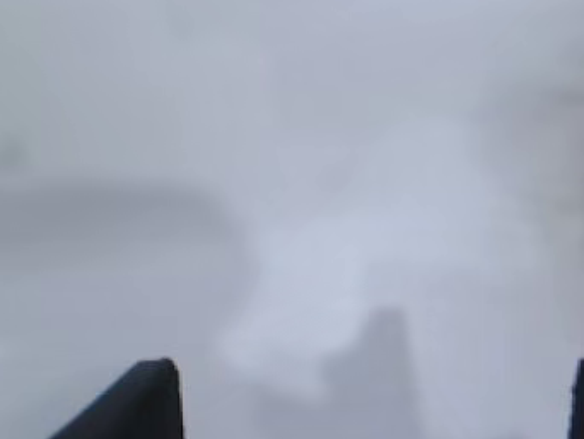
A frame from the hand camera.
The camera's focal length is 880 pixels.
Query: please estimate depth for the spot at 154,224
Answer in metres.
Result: about 0.199 m
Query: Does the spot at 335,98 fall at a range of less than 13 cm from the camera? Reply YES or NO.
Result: NO
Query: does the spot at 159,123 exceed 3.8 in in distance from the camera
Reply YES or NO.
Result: YES
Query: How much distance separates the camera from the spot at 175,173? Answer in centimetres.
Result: about 19.9 cm
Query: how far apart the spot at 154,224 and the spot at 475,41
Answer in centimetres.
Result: about 8.2 cm
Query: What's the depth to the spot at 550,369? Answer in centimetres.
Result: about 18.3 cm
